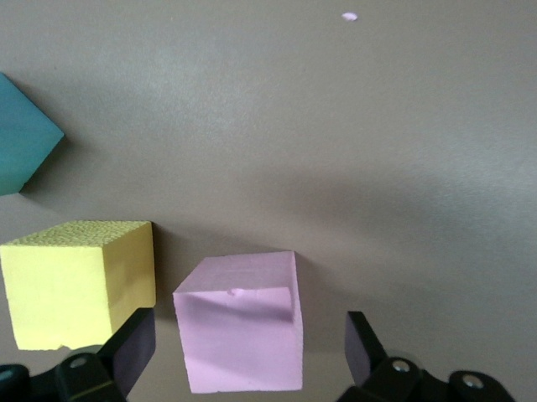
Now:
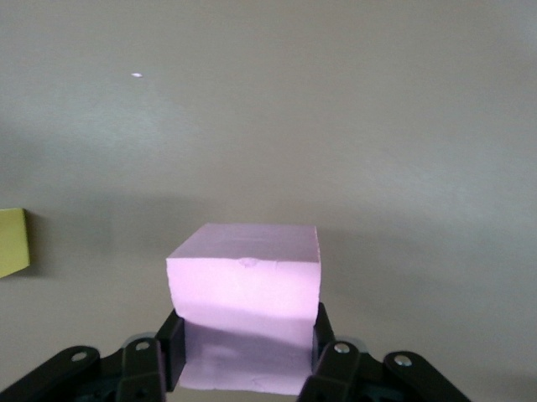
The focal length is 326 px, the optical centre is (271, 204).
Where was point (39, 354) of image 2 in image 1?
out of view
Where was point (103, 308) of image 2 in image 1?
hidden
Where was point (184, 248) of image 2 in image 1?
moved
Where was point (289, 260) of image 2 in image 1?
moved
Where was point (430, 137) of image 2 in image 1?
out of view
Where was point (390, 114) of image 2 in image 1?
out of view
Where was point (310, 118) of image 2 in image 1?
out of view
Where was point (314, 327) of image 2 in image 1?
on the gripper
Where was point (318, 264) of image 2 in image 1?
moved
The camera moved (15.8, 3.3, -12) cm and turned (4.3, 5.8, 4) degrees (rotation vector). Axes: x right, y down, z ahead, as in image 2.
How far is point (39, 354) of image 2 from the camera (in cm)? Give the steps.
Match in image 1: out of view, so can't triangulate
Estimated depth ≈ 35.2 cm
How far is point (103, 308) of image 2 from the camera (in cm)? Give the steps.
Match in image 1: hidden, so can't triangulate
Estimated depth ≈ 34.9 cm
